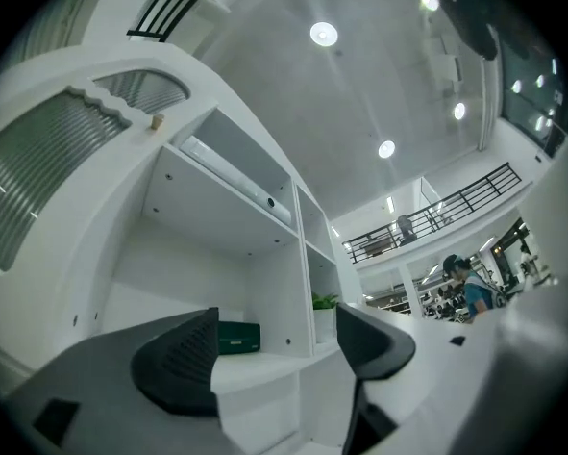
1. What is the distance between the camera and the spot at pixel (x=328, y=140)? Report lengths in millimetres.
3164 millimetres.
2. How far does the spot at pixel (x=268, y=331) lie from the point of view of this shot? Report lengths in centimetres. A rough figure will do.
33 centimetres.
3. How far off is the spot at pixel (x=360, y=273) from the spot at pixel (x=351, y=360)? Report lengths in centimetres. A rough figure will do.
414 centimetres.
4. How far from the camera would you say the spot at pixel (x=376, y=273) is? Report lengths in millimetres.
3269 millimetres.
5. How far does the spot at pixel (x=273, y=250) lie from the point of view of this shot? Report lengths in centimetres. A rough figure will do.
46 centimetres.
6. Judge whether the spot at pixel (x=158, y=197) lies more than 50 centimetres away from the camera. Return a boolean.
False
